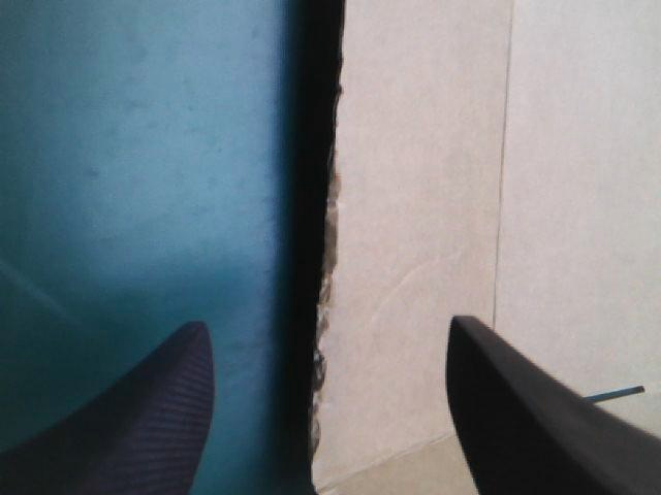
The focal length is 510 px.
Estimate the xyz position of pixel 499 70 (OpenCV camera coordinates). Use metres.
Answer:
(0.079, -0.069, 0.235)

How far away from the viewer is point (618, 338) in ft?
0.934

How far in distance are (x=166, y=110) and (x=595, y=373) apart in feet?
0.831

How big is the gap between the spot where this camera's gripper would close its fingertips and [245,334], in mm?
70

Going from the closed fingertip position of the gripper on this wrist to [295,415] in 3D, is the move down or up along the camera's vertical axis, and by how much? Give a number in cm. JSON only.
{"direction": "down", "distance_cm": 4.0}

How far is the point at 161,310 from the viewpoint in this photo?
0.165 metres

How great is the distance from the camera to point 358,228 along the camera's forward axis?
0.193 m

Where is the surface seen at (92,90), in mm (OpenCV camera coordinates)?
(-70, -39, 153)

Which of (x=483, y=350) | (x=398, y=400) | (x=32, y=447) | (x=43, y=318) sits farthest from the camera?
(x=398, y=400)

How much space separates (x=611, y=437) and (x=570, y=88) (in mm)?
233

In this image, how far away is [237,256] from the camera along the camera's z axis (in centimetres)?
17.9

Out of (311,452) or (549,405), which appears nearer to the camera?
(549,405)

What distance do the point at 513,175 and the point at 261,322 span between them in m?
0.140

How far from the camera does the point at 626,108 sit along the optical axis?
285 millimetres

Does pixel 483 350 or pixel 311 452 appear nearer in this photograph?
pixel 483 350

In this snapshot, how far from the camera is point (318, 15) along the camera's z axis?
18.8 cm

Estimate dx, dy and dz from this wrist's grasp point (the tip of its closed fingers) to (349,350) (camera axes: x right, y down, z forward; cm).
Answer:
(0.7, 1.7, 7.2)

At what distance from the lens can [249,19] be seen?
6.95 inches

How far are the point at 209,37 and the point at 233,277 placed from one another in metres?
0.082

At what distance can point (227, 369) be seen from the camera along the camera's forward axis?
18.0 centimetres

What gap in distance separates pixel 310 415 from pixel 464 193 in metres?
0.112

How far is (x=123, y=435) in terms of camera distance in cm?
7.3

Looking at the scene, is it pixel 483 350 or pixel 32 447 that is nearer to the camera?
pixel 32 447

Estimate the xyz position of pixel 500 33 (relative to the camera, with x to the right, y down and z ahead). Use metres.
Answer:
(0.079, -0.085, 0.233)

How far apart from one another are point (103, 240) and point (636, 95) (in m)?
0.286

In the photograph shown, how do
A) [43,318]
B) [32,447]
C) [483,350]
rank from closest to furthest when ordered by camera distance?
[32,447], [483,350], [43,318]

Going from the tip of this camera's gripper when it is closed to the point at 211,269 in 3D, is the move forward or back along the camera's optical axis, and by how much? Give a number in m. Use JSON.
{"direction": "forward", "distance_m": 0.052}
